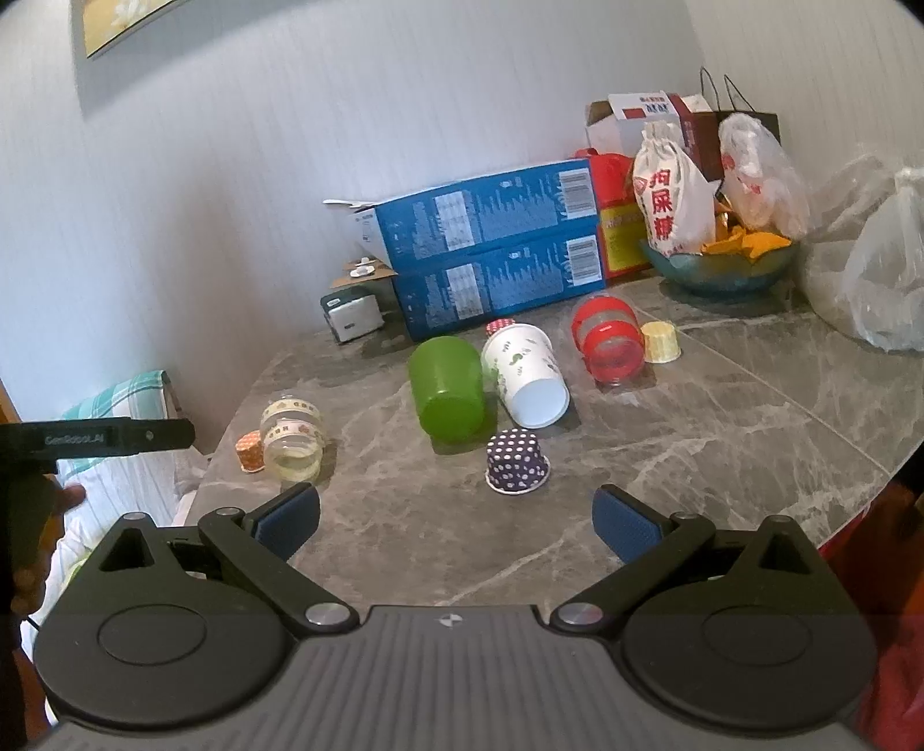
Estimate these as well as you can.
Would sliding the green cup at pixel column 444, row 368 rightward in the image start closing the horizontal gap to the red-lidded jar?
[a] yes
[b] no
a

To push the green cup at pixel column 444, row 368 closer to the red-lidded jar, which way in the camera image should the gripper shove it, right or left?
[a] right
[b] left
a

